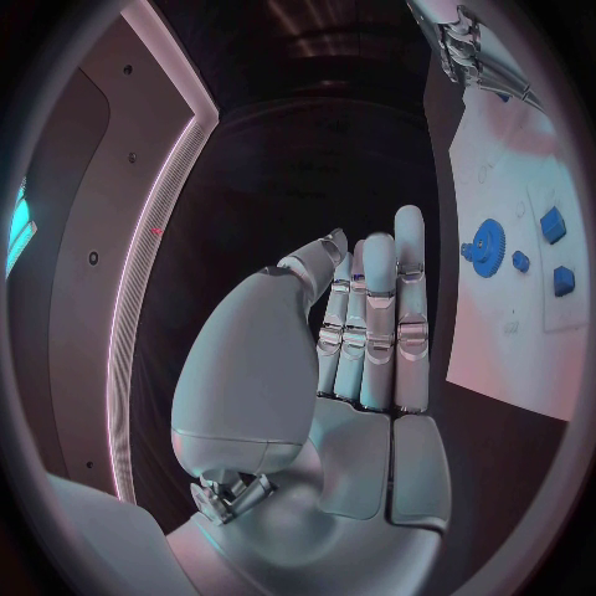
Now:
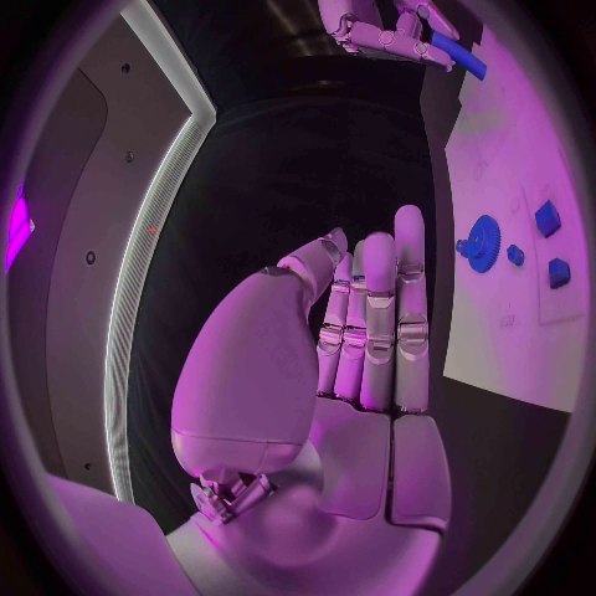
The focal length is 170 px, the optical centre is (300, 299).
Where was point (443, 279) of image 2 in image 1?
[447, 283]
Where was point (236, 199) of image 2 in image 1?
[238, 200]
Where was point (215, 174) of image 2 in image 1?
[217, 175]
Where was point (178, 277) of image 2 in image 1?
[180, 278]
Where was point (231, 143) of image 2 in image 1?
[233, 144]
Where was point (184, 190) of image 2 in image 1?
[186, 191]
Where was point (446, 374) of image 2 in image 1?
[449, 379]
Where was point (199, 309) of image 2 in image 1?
[201, 310]
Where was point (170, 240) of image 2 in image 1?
[173, 241]
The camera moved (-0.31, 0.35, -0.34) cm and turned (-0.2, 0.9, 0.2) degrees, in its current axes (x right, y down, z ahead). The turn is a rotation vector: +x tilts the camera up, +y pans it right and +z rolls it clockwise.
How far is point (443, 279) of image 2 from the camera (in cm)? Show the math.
In image 1: (447, 283)
Lens distortion: too large to triangulate
Depth by eye ≈ 24.6 cm
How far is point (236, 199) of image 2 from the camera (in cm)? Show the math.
In image 1: (238, 200)
Lens distortion: too large to triangulate
Depth by eye ≈ 79.7 cm
